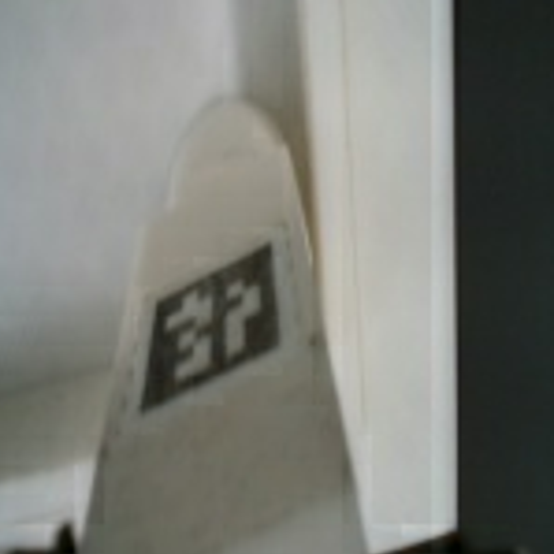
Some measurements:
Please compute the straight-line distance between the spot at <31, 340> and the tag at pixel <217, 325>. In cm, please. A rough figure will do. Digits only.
9

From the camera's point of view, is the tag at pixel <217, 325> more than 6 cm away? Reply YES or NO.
YES

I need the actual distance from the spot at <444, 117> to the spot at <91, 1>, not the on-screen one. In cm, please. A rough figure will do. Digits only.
8

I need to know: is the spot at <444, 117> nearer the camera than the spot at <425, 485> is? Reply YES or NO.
YES

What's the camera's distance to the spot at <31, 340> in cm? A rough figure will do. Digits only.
16

